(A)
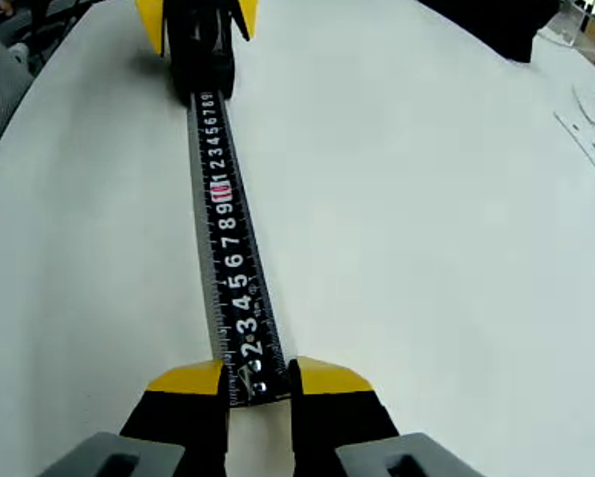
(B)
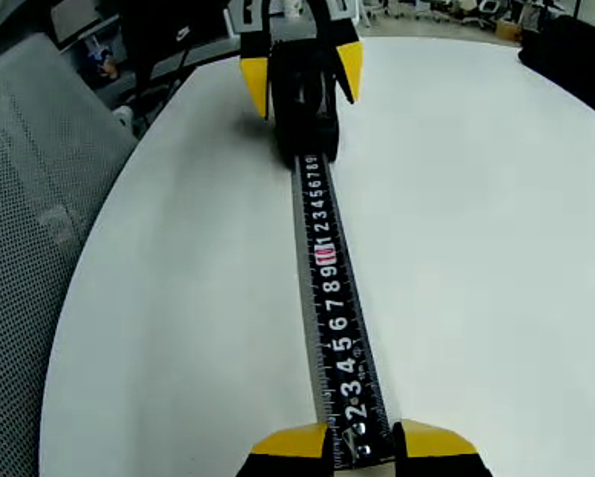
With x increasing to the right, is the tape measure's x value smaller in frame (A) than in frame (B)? Yes.
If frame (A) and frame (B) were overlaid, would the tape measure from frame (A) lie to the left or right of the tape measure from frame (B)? Left.
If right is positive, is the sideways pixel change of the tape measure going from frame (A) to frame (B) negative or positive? Positive.
